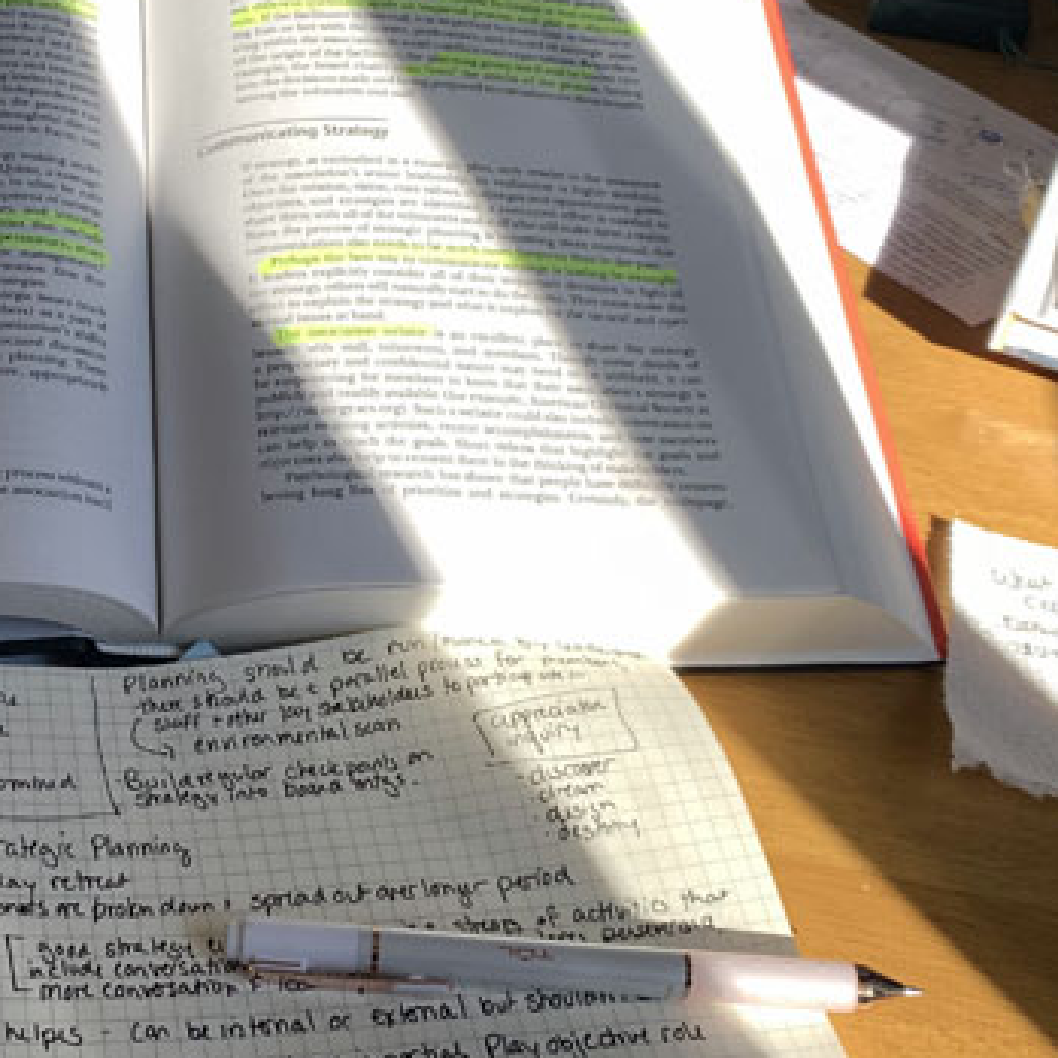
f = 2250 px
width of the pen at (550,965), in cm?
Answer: 1.0 centimeters.
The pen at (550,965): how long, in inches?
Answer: 5.4 inches.
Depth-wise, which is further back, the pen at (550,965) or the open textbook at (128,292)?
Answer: The open textbook.
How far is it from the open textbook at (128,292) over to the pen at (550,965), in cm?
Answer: 19.5 centimeters.
